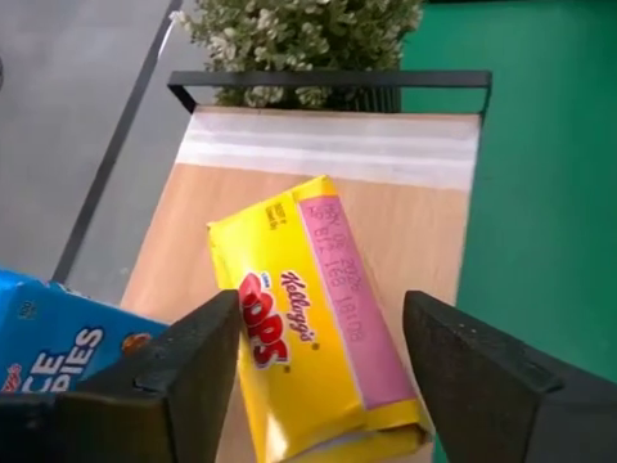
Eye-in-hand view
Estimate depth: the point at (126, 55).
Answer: 185.8 centimeters
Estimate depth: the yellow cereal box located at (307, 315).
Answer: 10.1 centimeters
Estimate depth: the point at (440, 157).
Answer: 24.2 centimeters
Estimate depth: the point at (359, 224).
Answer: 24.0 centimeters
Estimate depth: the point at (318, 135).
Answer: 26.8 centimeters
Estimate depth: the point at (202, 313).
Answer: 8.8 centimeters
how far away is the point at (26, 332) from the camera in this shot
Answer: 13.8 centimeters
